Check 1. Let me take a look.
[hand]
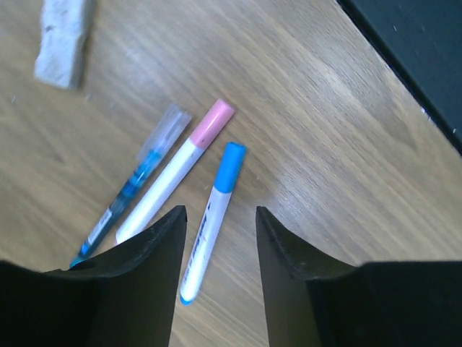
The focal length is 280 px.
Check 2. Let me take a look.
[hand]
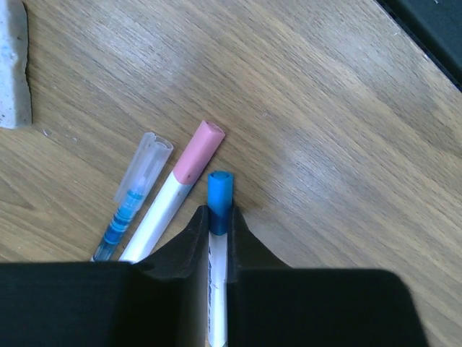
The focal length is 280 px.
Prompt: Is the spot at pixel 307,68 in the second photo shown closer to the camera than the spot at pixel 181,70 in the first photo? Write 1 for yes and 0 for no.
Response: 1

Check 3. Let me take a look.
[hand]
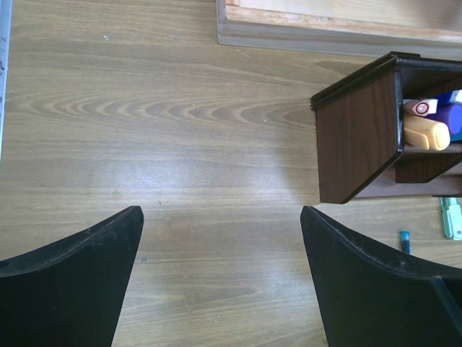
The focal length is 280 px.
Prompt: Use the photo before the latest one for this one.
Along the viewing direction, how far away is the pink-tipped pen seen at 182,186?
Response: 13.9 cm.

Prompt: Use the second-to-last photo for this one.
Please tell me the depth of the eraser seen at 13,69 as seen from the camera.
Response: 12.0 cm.

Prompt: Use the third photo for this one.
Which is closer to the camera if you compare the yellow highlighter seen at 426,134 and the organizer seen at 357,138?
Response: The yellow highlighter.

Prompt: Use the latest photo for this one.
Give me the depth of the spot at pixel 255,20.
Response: 30.9 cm.

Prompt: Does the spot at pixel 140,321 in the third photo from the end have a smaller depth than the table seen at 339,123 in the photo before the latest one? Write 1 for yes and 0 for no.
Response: 1

